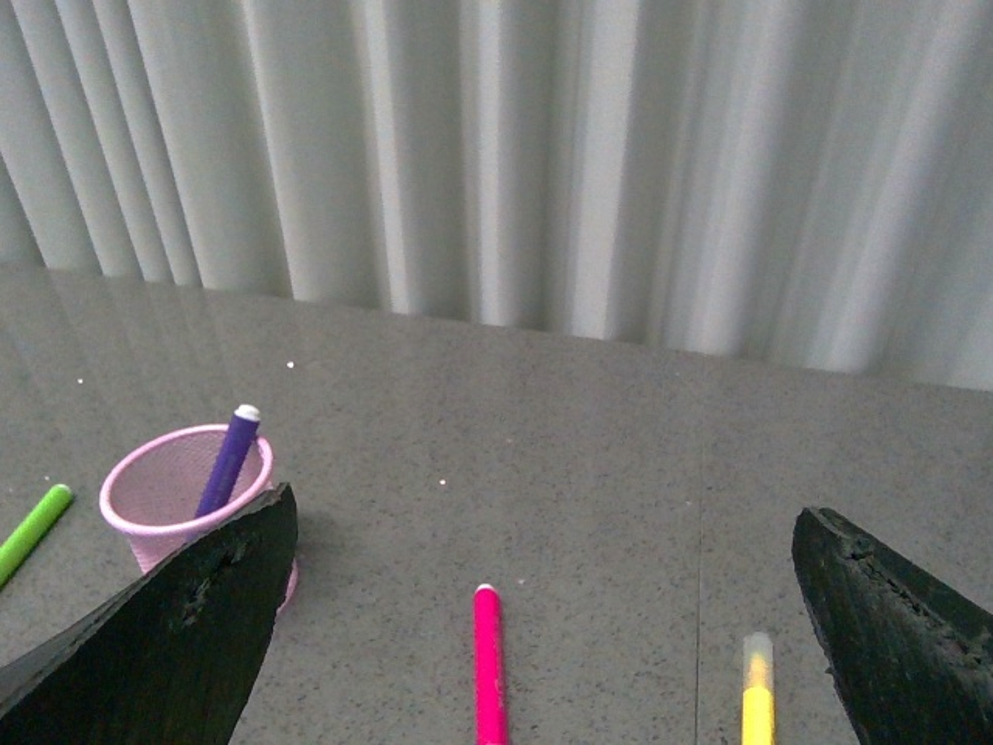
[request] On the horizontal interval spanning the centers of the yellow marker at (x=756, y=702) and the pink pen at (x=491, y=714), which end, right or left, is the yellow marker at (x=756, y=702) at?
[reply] Right
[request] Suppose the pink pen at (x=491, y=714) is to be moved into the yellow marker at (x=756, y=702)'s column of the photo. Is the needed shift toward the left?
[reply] No
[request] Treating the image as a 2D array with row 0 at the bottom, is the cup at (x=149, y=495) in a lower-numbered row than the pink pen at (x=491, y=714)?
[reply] No
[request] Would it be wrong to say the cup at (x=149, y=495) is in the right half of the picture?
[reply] Yes
